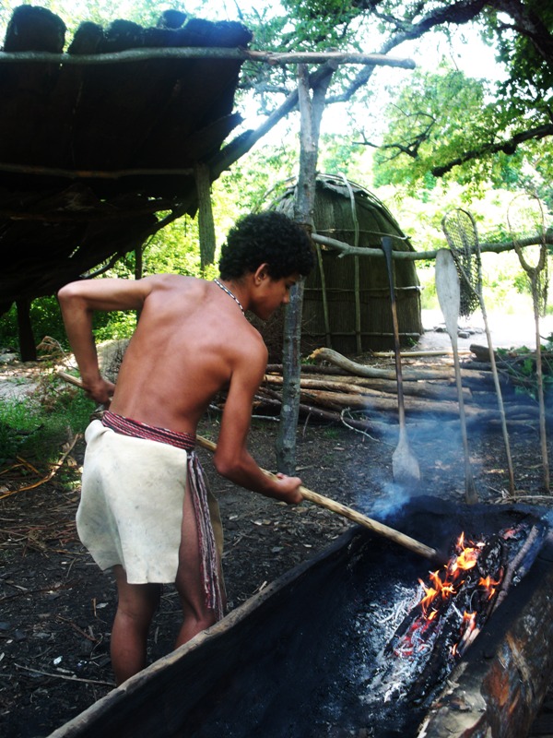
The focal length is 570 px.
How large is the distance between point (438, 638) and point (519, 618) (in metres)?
0.72

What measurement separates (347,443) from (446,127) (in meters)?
7.67

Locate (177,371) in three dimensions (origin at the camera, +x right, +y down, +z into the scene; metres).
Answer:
(-0.36, 0.01, 2.05)

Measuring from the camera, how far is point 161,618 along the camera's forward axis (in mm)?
3096

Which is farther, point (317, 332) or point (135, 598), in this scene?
point (317, 332)

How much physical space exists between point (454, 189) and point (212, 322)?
72.0 feet

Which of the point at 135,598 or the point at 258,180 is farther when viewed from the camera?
the point at 258,180

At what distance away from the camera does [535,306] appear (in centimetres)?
434

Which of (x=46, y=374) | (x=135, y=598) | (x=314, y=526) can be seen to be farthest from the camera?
(x=46, y=374)

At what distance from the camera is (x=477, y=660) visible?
1.84 meters

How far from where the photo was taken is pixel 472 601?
2.71 m

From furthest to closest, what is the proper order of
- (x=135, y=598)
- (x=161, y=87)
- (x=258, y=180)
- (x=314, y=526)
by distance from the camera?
(x=258, y=180) → (x=314, y=526) → (x=161, y=87) → (x=135, y=598)

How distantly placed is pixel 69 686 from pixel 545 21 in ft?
27.7

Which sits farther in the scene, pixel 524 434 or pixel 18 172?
pixel 524 434

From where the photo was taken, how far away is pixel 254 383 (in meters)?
2.02

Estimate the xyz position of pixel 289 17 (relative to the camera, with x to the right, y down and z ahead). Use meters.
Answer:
(0.14, -3.79, 6.14)

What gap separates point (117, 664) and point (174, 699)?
36 centimetres

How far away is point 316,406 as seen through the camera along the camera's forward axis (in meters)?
7.09

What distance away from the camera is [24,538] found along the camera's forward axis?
13.4 ft

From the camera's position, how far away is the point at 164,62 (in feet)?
10.8

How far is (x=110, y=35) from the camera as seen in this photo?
3020mm

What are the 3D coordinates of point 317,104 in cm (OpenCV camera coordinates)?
(34, -220, 474)

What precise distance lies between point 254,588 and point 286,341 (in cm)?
198
